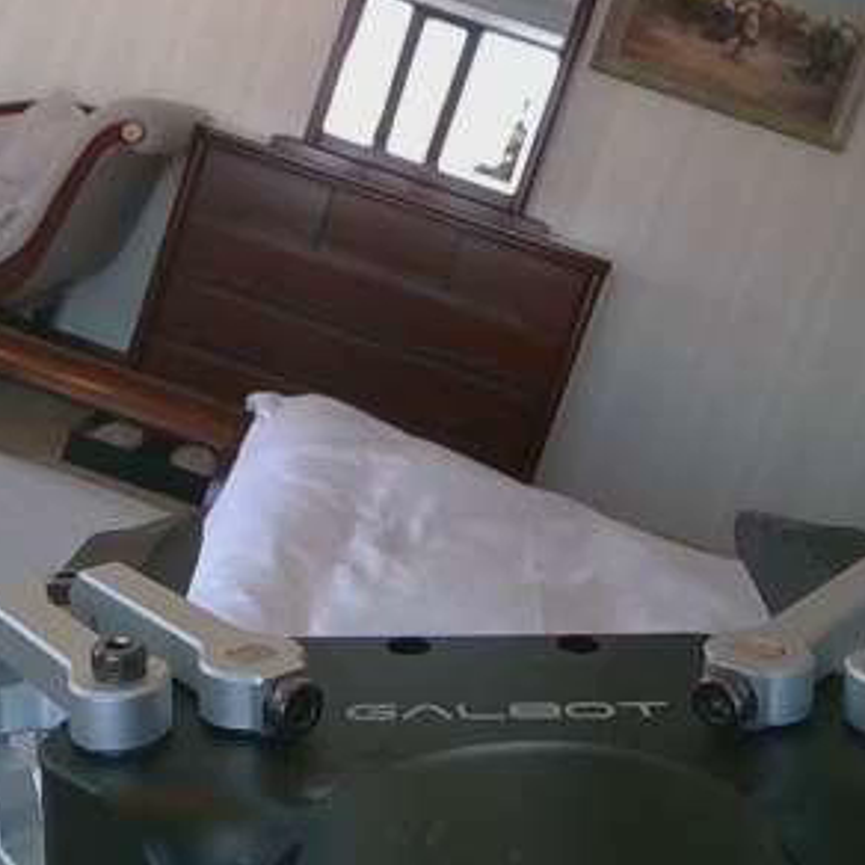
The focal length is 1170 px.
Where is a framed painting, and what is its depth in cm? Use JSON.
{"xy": [747, 13], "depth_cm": 348.1}
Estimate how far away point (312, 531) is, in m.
1.220
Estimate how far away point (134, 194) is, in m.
3.273
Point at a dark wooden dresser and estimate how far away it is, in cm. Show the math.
Location: (306, 274)
Edge pixels: (166, 243), (569, 364)
Apparent size = √((569 - 166)² + (364 - 243)²) = 421 px
Actual size ≈ 112.9 cm
Distance = focal length · actual size / apparent size = 1170 · 112.9 / 421 = 313.8 cm
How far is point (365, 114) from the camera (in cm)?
352.5
